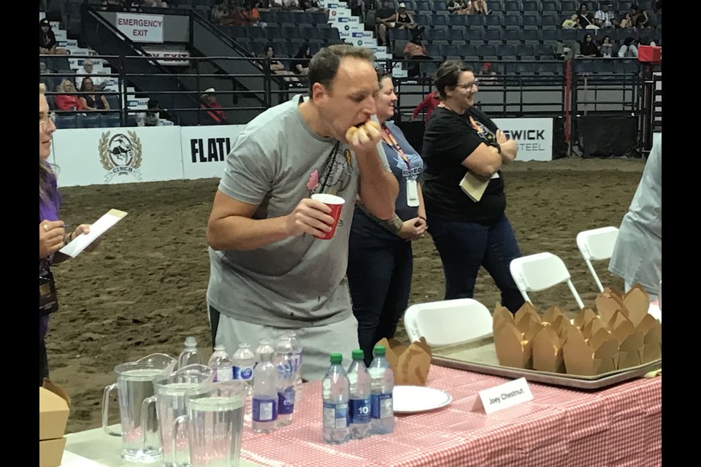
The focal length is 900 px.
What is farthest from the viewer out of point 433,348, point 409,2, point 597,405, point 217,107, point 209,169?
point 409,2

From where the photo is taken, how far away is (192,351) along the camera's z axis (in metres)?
2.18

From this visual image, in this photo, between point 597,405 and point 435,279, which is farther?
point 435,279

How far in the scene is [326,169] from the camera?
273 cm

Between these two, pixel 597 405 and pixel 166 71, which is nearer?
pixel 597 405

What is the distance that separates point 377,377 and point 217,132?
10.7 m

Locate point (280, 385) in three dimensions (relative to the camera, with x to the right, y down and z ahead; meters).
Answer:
(-0.17, 0.37, 2.21)

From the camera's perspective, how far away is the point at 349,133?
8.32 ft

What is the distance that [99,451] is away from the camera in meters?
2.07

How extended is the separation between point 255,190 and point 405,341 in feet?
9.30

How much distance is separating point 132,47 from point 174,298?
11.5 m

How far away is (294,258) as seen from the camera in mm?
2762

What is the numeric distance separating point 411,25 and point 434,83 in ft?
54.4

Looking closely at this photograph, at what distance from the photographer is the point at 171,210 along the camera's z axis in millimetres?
9820

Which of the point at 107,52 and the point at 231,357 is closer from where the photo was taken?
the point at 231,357

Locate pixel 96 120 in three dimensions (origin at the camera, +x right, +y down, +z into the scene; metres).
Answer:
(-3.79, -1.69, 13.43)

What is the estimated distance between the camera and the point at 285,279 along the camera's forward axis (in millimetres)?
2785

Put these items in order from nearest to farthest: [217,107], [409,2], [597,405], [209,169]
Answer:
[597,405], [209,169], [217,107], [409,2]

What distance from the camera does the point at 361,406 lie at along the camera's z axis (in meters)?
2.10

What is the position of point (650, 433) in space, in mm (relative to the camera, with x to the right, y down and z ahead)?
(867, 580, 2607)

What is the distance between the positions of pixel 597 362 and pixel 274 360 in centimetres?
96

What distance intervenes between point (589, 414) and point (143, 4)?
17697mm

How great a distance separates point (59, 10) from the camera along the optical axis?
1805cm
